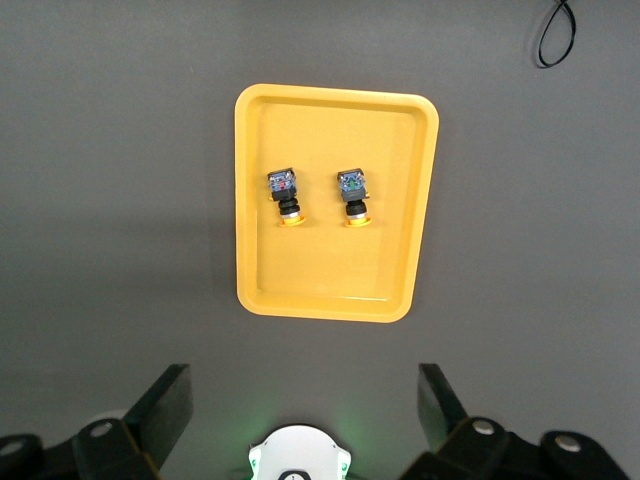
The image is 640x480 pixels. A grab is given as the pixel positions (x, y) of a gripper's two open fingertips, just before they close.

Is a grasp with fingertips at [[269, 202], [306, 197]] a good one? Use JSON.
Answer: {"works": true}

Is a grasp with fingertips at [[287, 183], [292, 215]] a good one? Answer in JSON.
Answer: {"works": false, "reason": "too_narrow"}

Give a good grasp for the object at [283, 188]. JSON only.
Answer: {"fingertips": [[269, 199], [305, 191]]}

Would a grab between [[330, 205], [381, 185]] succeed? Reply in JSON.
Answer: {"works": true}

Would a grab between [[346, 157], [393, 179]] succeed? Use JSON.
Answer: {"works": false, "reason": "slips"}

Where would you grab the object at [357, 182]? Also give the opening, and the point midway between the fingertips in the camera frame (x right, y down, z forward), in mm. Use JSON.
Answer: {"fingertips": [[336, 199], [374, 192]], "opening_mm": 56, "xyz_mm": [46, -65, 551]}

